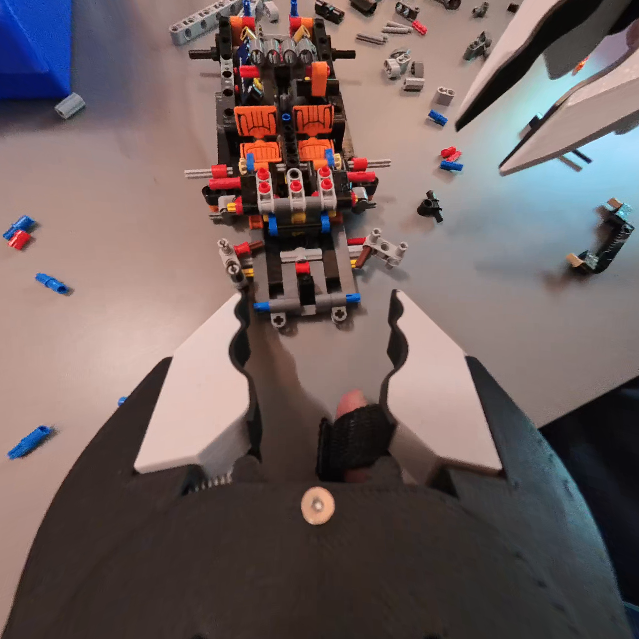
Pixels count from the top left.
[INFO] point 132,20 camera range (inches): 8.1
[INFO] point 296,82 depth (inches): 5.7
[INFO] depth to point 479,176 (inches): 8.0
[INFO] line length point 479,176 to point 296,82 (inches): 5.8
[INFO] point 186,38 rearward offset from point 138,279 (inches): 2.2
[INFO] point 98,505 depth (from camera) (inches): 2.1
